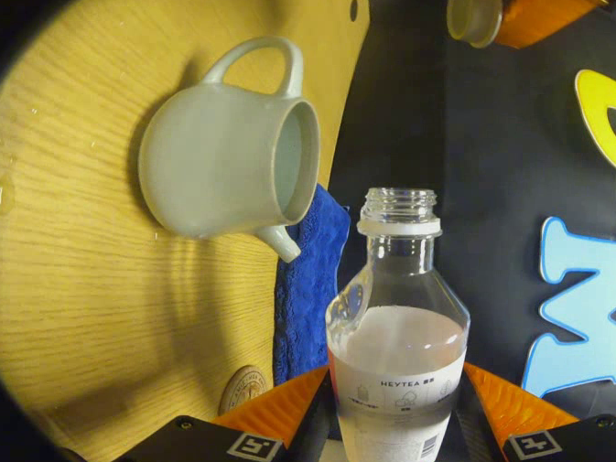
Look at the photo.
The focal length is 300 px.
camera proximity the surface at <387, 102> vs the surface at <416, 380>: The surface at <416, 380>.
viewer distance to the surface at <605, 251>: 29.8 centimetres.
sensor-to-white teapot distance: 10.7 centimetres.
